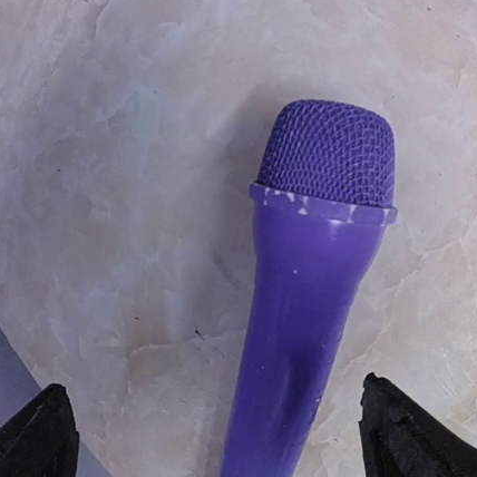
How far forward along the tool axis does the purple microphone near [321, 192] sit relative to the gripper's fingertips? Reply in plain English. Approx. 3.7 cm.
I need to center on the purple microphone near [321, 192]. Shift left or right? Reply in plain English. The purple microphone near [321, 192]? right.
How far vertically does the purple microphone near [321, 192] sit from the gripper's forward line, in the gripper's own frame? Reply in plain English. Looks like 4.4 cm up.
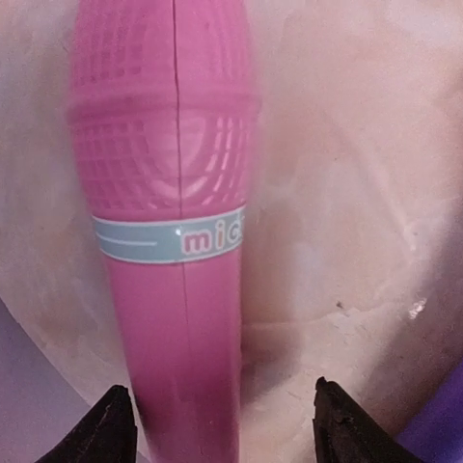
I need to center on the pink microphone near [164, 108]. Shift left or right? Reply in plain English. The pink microphone near [164, 108]? left.
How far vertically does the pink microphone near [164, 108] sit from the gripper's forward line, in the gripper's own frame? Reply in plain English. Looks like 8.1 cm up.
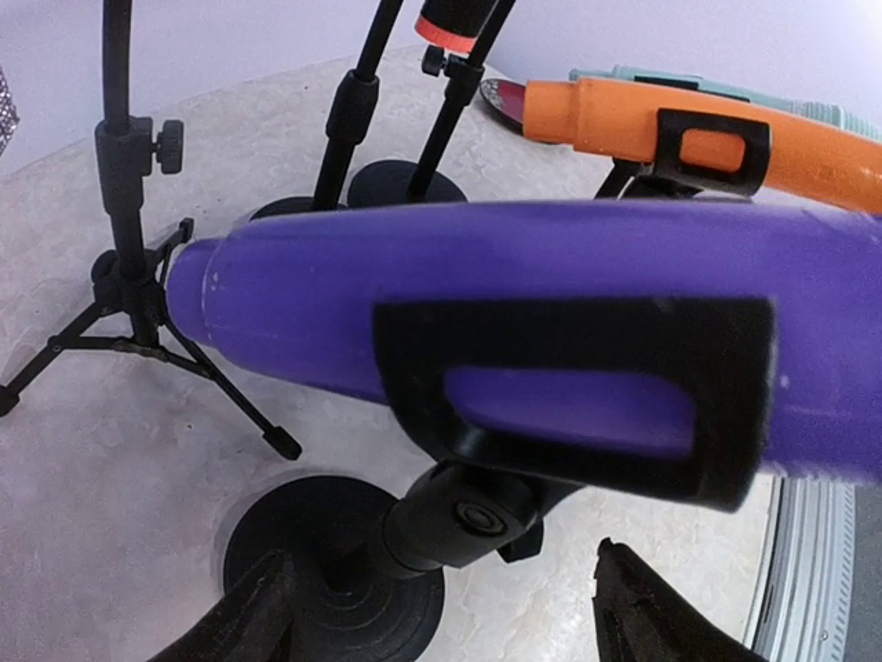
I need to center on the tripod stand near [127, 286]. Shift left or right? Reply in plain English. The tripod stand near [127, 286]? left.
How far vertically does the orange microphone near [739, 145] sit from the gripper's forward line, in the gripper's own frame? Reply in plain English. Looks like 8.4 cm up.
